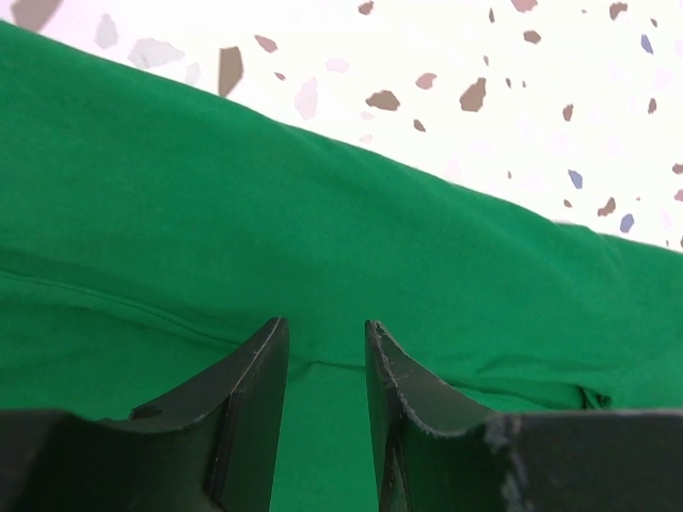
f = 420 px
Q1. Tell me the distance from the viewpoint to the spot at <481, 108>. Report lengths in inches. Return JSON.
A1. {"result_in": 9}

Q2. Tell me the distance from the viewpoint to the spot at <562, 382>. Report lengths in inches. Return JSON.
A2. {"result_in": 10}

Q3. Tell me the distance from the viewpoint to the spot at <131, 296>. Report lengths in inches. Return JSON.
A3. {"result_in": 7}

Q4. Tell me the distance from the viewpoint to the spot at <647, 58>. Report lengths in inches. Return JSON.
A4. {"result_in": 11}

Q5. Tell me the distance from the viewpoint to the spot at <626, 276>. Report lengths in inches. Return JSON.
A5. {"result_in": 11}

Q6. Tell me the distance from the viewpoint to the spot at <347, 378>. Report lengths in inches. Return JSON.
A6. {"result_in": 8}

